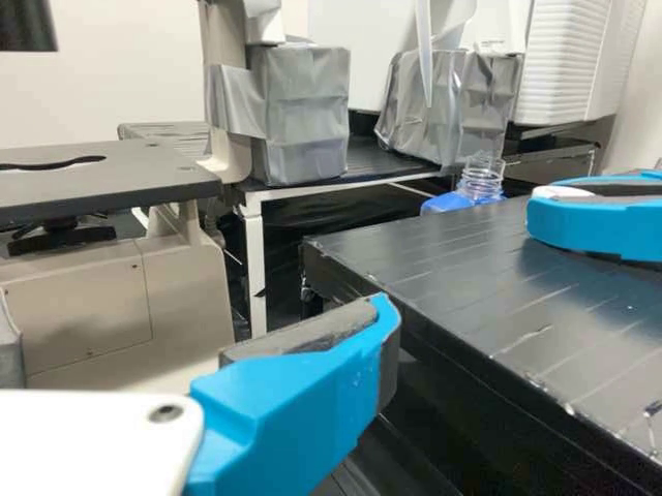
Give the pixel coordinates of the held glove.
not found
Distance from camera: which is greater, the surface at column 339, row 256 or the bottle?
the bottle
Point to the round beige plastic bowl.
not in frame
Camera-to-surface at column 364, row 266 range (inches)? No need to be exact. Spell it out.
ten inches
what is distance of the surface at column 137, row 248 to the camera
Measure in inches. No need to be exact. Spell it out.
thirteen inches
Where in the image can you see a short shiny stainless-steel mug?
not found
